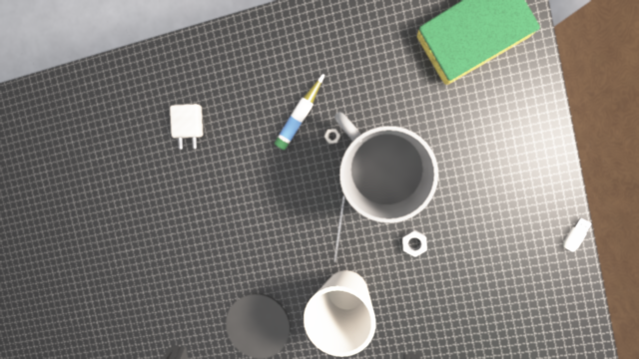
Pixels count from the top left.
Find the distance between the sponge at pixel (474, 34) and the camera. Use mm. 414 millimetres
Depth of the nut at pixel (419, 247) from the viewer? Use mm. 462 millimetres
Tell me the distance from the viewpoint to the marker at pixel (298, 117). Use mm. 465 millimetres
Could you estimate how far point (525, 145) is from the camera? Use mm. 443 millimetres
